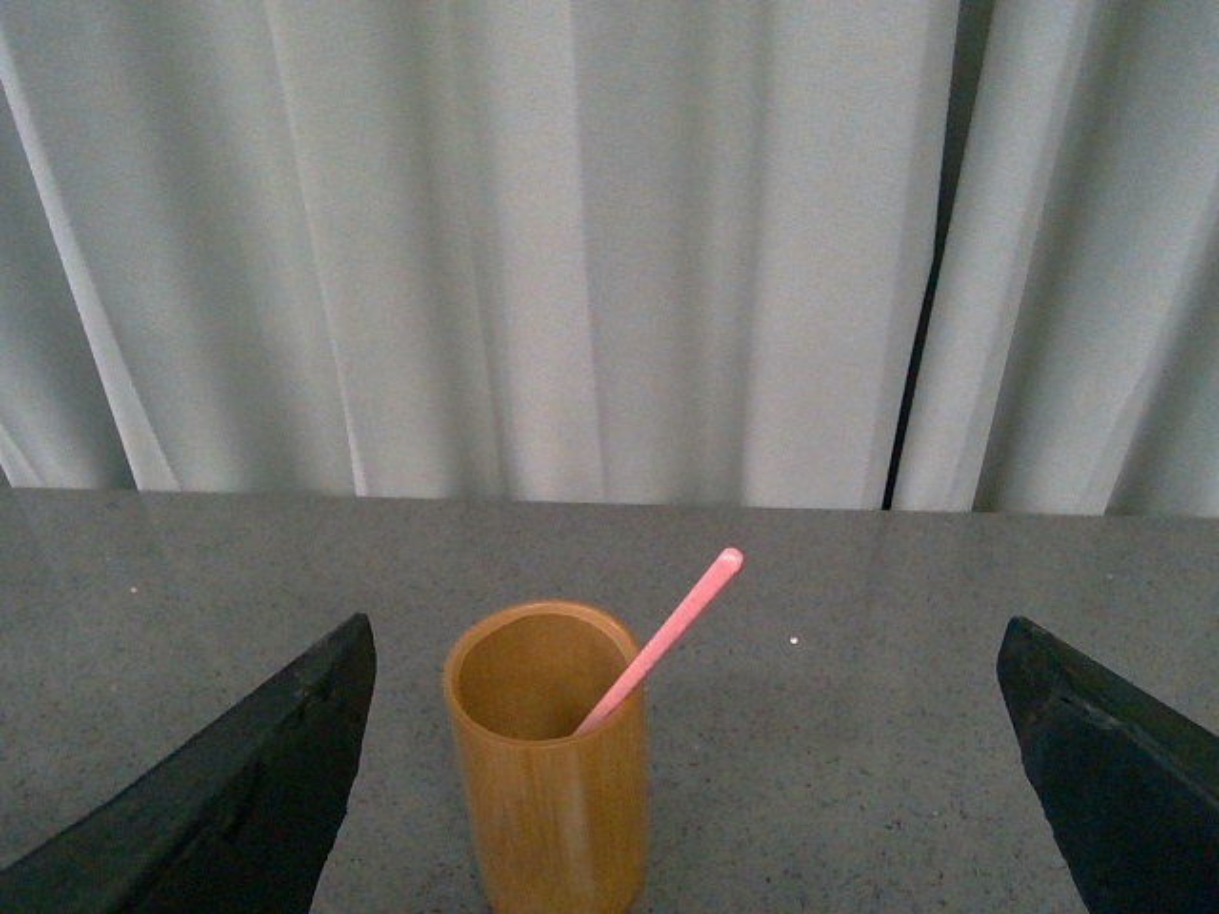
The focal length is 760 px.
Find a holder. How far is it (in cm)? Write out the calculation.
Location: (549, 762)
Opposite edges: (459, 760), (642, 755)
Size in pixels = sqrt((642 - 459)^2 + (760 - 755)^2) = 183 px
Physical size ≈ 7.3 cm
Depth = focal length * physical size / size in pixels = 760 * 7.3 / 183 = 30.3 cm
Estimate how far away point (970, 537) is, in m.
0.598
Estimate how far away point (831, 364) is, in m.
0.579
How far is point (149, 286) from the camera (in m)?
0.579
